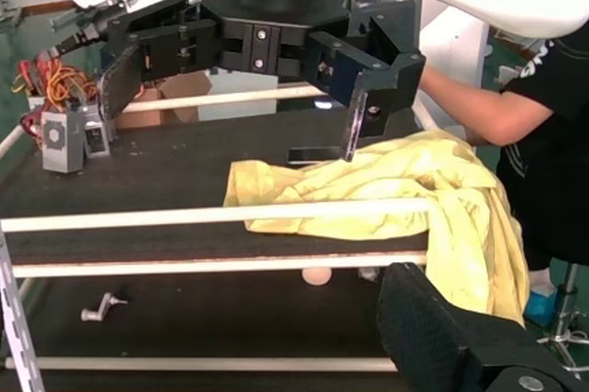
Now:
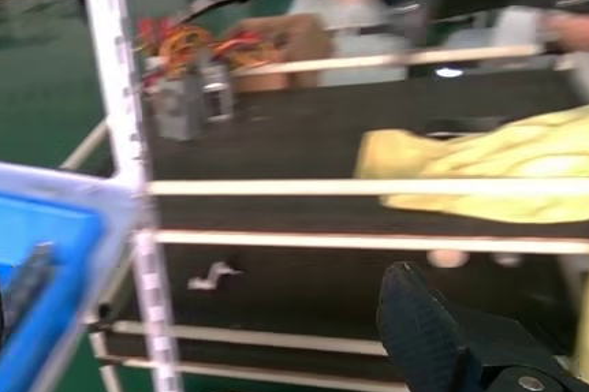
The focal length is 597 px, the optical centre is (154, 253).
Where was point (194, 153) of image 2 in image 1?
[73, 188]
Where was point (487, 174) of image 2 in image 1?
[331, 197]
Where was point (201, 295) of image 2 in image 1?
[93, 326]
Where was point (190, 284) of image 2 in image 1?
[82, 316]
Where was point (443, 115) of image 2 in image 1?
[303, 145]
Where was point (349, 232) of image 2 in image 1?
[214, 257]
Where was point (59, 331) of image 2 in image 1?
out of view
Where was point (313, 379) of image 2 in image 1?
out of view
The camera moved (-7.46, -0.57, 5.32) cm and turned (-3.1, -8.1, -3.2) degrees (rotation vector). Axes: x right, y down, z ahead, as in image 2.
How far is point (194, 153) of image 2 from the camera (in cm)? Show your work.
In image 1: (73, 188)
Lens distortion: small
Without the rotation = (73, 188) rotated by (3.1, 8.1, 3.2) degrees = (162, 154)
Disparity in x = 162 - 194 = -32 px
Pixels from centre = 162 - 154 = 8 px
Depth = (focal length × move right - pixels from centre × move ahead) / disparity = (597 × (-7.46) - 8 × 5.32) / (-32) = (-4453.62 - 42.56) / (-32) = -4496.18 / (-32) = 140.5 cm
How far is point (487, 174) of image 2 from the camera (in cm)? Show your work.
In image 1: (331, 197)
Lens distortion: small
Without the rotation = (331, 197) rotated by (3.1, 8.1, 3.2) degrees = (433, 173)
Disparity in x = 433 - 487 = -54 px
Pixels from centre = 433 - 154 = 279 px
Depth = (focal length × move right - pixels from centre × move ahead) / disparity = (597 × (-7.46) - 279 × 5.32) / (-54) = (-4453.62 - 1484.28) / (-54) = -5937.9 / (-54) = 110.0 cm
